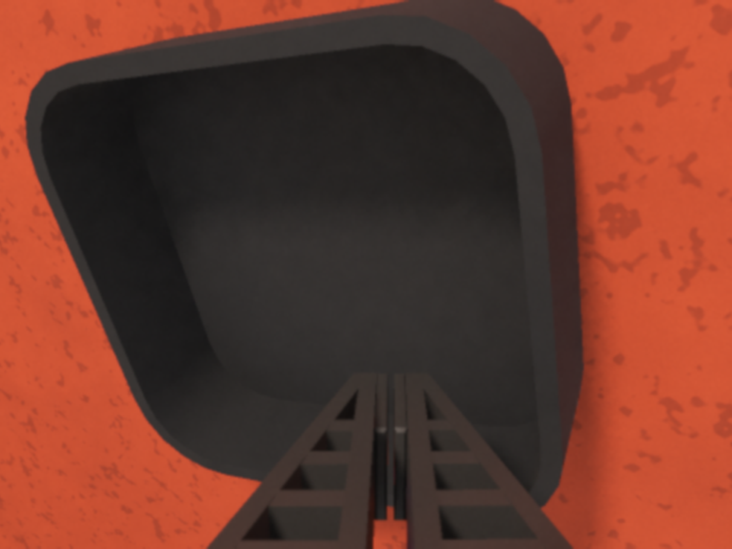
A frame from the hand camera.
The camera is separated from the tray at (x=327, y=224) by 5.8 in.
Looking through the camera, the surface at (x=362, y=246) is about 5.7 in away.
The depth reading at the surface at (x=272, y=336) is 6.8 in.
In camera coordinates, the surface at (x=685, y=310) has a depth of 4.8 in.
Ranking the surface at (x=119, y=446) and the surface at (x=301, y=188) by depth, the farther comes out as the surface at (x=119, y=446).
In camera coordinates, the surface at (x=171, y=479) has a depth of 9.3 in.
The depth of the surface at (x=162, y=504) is 9.7 in.
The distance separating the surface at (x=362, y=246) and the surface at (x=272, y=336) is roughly 1.7 in.
